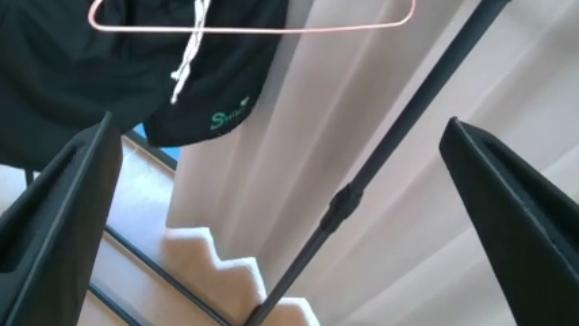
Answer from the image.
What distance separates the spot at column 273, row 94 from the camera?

0.879 m.

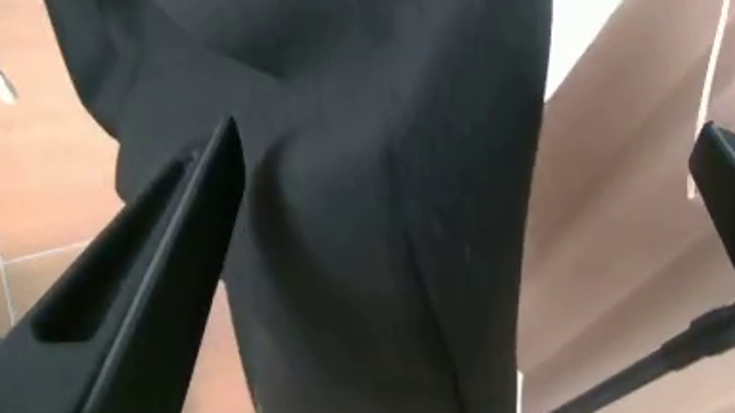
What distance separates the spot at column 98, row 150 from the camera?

1.346 m.

